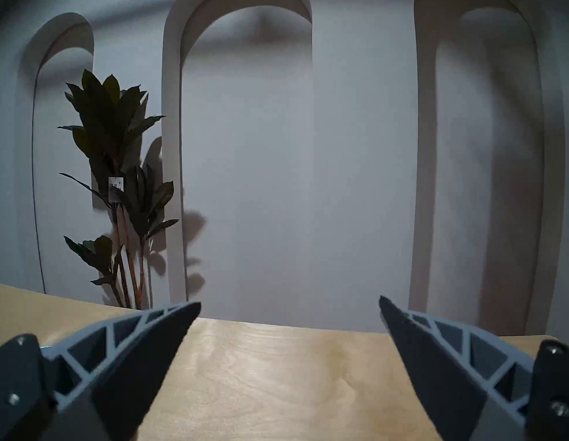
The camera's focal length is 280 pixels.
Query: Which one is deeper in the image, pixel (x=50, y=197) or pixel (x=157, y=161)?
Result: pixel (x=50, y=197)
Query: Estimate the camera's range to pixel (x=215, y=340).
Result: 0.39 m
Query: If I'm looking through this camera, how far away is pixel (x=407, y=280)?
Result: 1.34 m
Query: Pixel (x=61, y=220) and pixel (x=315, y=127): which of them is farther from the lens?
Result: pixel (x=61, y=220)
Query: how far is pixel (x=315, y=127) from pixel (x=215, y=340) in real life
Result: 1.16 m
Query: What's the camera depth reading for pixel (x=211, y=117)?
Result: 1.62 m
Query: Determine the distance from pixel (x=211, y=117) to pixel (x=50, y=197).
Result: 1.37 m
